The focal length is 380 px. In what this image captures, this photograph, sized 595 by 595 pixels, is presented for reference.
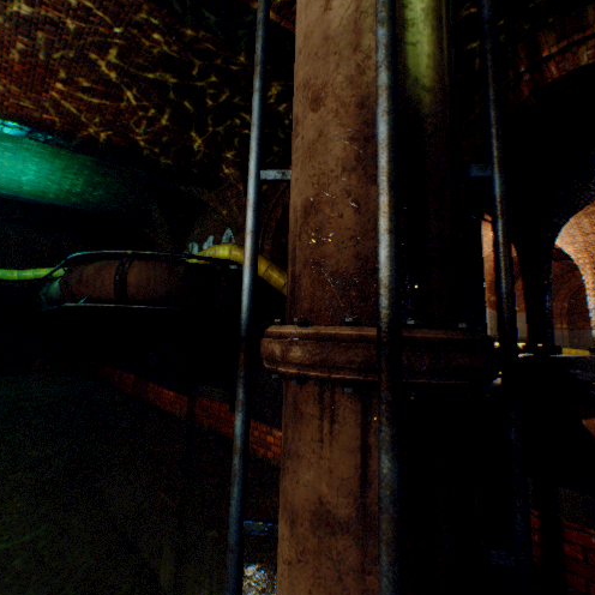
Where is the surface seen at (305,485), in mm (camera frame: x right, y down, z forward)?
(30, 904, 1955)

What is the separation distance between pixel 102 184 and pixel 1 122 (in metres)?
4.20

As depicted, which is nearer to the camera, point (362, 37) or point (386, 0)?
point (386, 0)

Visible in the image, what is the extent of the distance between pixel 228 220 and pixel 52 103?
4947 mm

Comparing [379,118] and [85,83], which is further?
[85,83]

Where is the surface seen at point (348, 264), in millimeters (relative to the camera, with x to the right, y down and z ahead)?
(250, -171, 1935)

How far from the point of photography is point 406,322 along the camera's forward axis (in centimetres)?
188

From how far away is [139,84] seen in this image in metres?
6.36

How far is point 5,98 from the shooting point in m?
6.40

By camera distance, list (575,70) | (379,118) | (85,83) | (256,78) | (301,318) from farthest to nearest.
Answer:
(85,83) > (575,70) > (256,78) > (301,318) > (379,118)

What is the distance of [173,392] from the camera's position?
8073mm

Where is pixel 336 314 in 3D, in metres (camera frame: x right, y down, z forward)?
(0.19, 0.08, 1.93)

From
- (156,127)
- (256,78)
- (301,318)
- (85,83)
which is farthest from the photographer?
(156,127)

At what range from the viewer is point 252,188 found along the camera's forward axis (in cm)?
247

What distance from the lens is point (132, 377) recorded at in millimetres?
10216

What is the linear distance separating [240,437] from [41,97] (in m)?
7.52

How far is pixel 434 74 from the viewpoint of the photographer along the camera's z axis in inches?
81.8

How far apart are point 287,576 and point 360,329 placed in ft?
4.30

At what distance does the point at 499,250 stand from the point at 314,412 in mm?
1430

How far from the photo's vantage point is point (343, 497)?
184 centimetres

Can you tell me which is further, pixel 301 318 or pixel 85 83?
pixel 85 83

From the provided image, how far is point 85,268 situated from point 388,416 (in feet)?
26.2

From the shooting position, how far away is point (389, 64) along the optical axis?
66.3 inches
